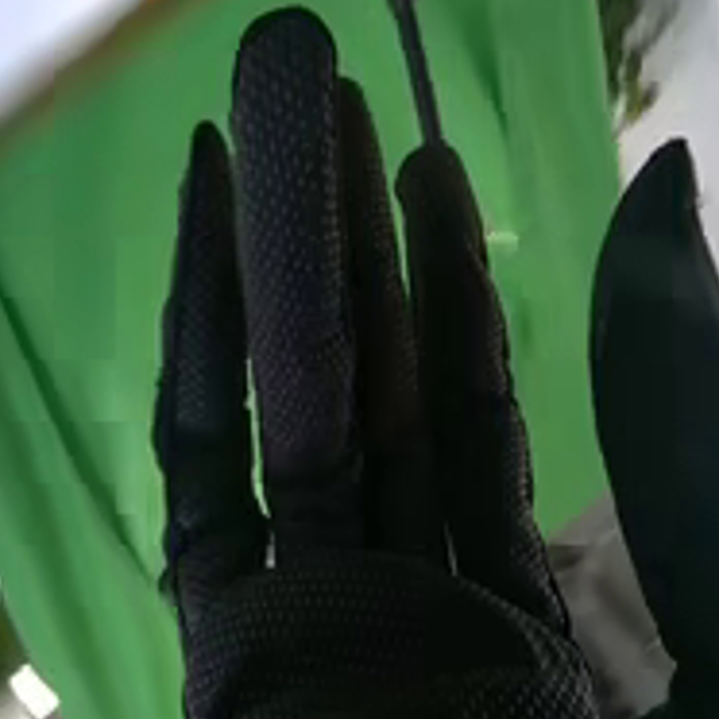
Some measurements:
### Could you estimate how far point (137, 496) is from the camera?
It's 124 centimetres away.

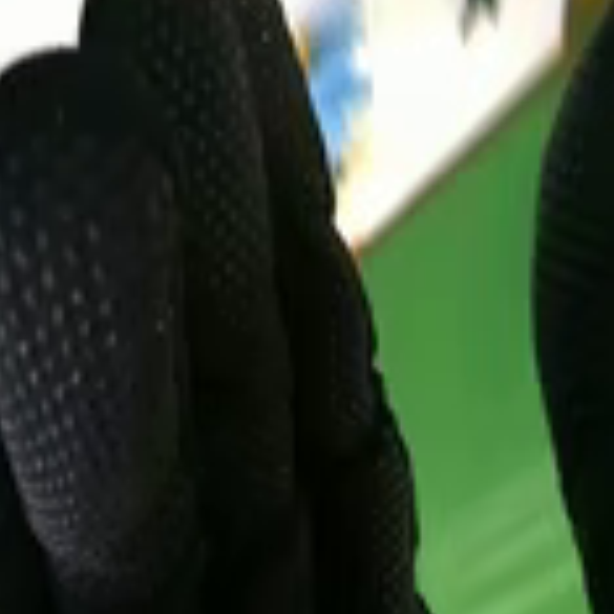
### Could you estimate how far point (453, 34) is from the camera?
It's 33 centimetres away.

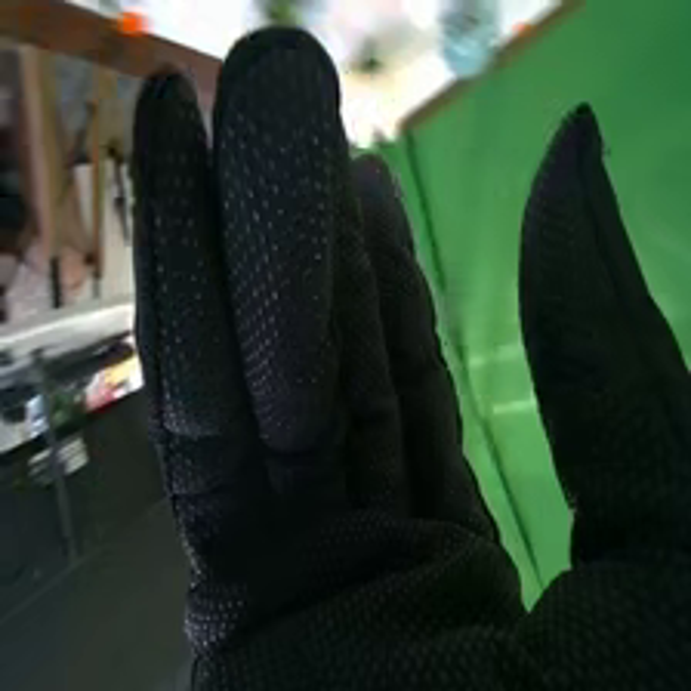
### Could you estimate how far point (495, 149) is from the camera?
It's 119 centimetres away.

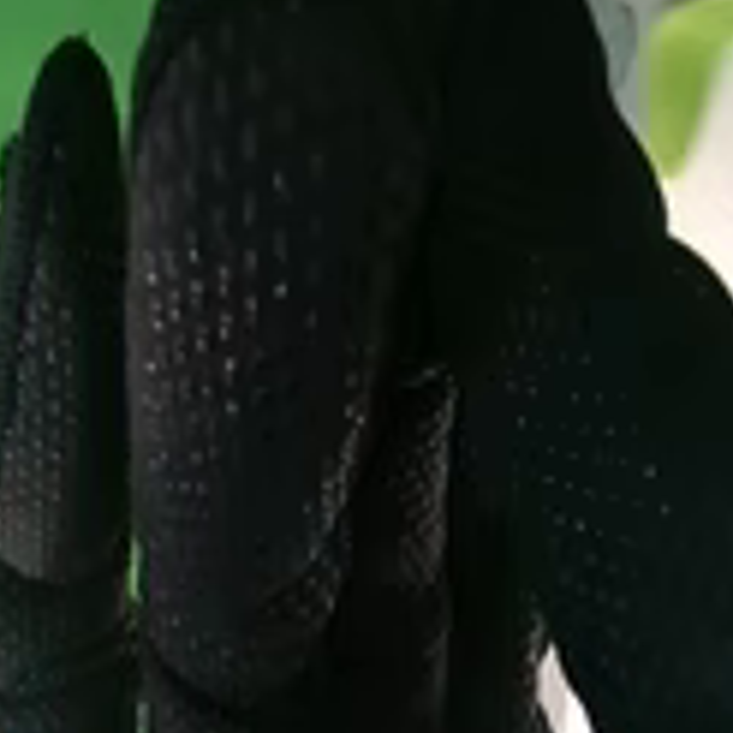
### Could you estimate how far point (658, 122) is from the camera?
It's 272 centimetres away.

